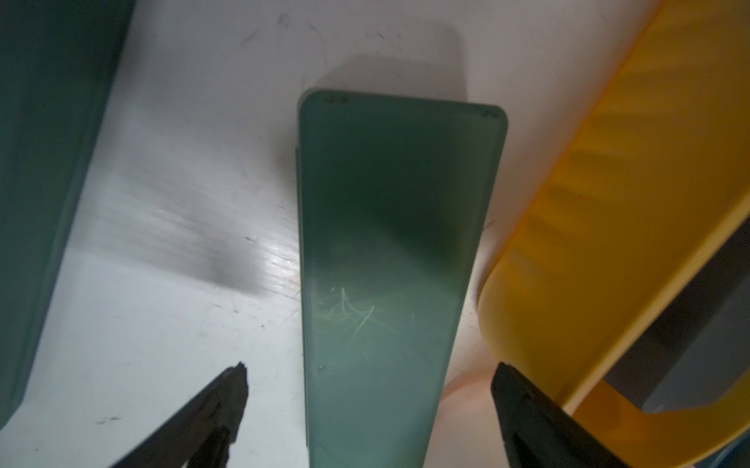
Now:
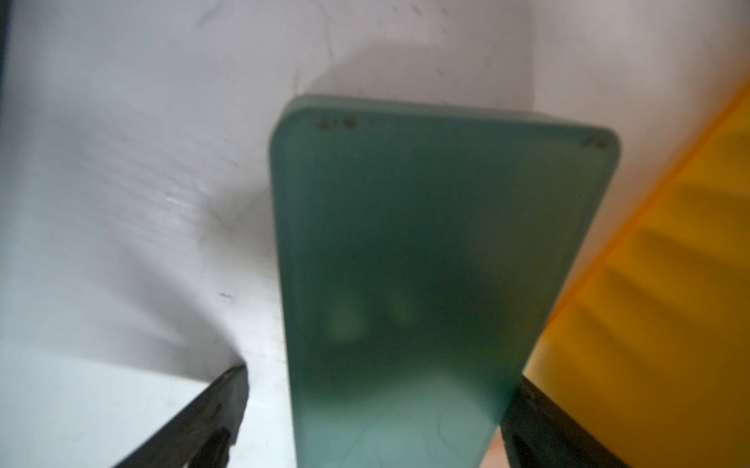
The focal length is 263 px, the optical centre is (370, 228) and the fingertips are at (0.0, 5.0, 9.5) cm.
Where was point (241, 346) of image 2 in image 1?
[259, 282]
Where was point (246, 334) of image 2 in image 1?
[263, 272]
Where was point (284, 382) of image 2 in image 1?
[293, 313]
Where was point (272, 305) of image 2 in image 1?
[283, 247]
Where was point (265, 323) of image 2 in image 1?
[277, 263]
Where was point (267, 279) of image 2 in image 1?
[280, 226]
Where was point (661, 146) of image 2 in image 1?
[558, 126]
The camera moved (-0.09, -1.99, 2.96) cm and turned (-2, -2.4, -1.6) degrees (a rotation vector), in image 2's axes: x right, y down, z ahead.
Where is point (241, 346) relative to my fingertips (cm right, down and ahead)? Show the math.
In image 1: (259, 282)
Lens distortion: small
With the camera's turn undone = (259, 282) rotated by (2, 2.4, 1.6) degrees = (271, 269)
Parallax in y = 269 - 346 = -77 px
Pixels from centre = 269 - 228 = 41 px
Depth = (focal length · move down - pixels from centre · move ahead) / parallax = (263 · (-1.99) - 41 · 2.96) / (-77) = (-523.37 - 121.36) / (-77) = -644.73 / (-77) = 8.4 cm
Right of the camera ≈ -4.1 cm
Down from the camera ≈ 3.5 cm
Offset = (right, down, depth) - fingertips = (-4.1, 3.5, 8.4) - (0.0, 5.0, 9.5) = (-4.1, -1.5, -1.1) cm
Between the fingers? no
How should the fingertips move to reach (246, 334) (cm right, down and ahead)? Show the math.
In image 1: (263, 272)
Lens distortion: small
With the camera's turn undone = (263, 272) rotated by (2, 2.4, 1.6) degrees = (275, 259)
Parallax in y = 259 - 334 = -75 px
Pixels from centre = 259 - 228 = 31 px
Depth = (focal length · move down - pixels from centre · move ahead) / parallax = (263 · (-1.99) - 31 · 2.96) / (-75) = (-523.37 - 91.76) / (-75) = -615.13 / (-75) = 8.2 cm
Right of the camera ≈ -3.9 cm
Down from the camera ≈ 3.1 cm
Offset = (right, down, depth) - fingertips = (-3.9, 3.1, 8.2) - (0.0, 5.0, 9.5) = (-3.9, -1.9, -1.3) cm
Between the fingers? no
